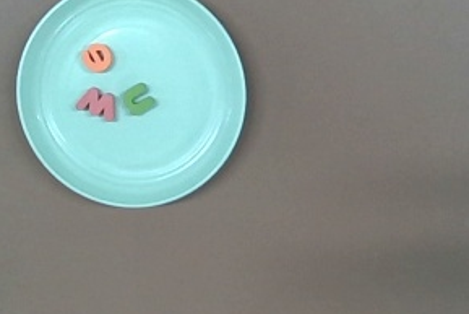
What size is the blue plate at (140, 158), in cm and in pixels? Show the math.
Physical span ≈ 19.9 cm
Edge pixels: (50, 11), (213, 174)
Apparent span = √((213 - 50)² + (174 - 11)²) = 231 px
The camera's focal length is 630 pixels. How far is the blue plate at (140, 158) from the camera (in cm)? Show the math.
Distance from the camera = focal length × physical span / apparent span = 630 × 19.9 / 231 = 54.3 cm
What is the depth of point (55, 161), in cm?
56.2
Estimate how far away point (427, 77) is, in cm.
57.2
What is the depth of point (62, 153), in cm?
56.7
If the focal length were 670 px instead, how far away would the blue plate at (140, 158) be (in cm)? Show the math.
Distance from the camera = focal length × physical span / apparent span = 670 × 19.9 / 231 = 57.7 cm
